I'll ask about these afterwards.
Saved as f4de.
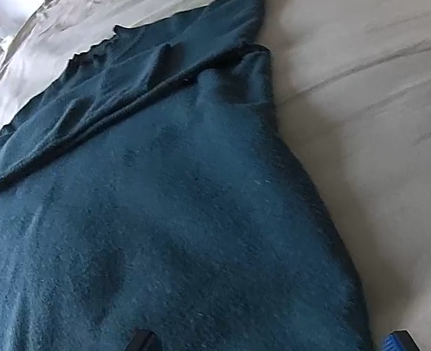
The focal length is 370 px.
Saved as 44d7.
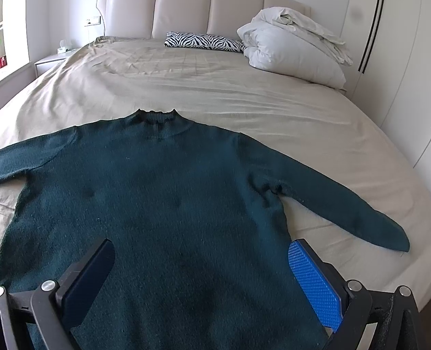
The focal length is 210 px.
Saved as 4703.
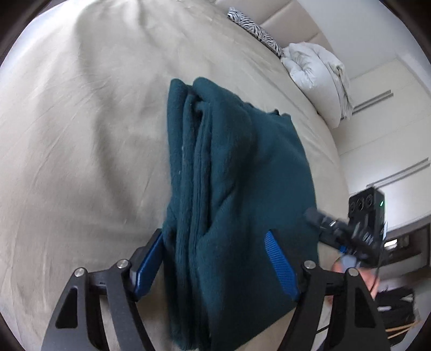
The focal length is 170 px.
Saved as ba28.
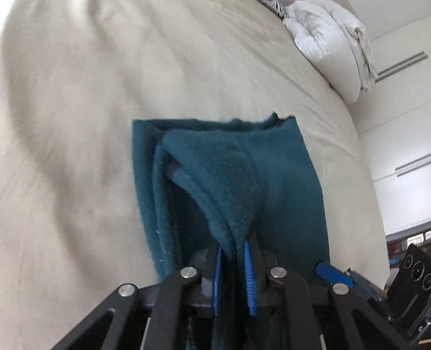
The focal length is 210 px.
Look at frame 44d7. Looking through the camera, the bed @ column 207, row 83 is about 75.4 centimetres away.
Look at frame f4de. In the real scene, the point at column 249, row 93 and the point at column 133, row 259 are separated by 16.4 centimetres, point to point.
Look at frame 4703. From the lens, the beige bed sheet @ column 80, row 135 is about 9.3 centimetres away.
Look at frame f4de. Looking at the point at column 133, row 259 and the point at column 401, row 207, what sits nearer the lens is the point at column 401, row 207.
